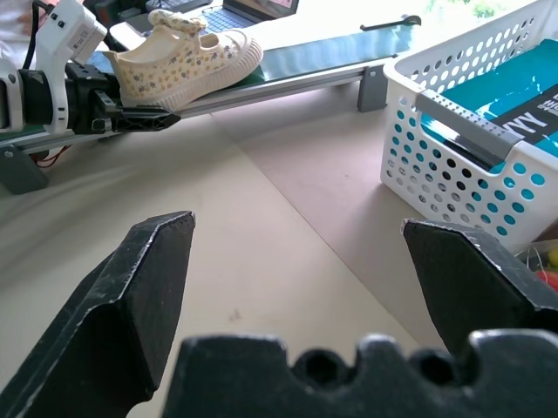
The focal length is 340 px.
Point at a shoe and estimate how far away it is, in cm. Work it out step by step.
Position in the image: (183, 53)
Opposite edges: (119, 82), (234, 29)
Size in pixels = √((234 - 119)² + (82 - 29)²) = 127 px
True size ≈ 14.3 cm
Depth = focal length × true size / size in pixels = 340 × 14.3 / 127 = 38.3 cm
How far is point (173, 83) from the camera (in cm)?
36.6
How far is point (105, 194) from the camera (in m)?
0.398
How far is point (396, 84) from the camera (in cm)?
27.8
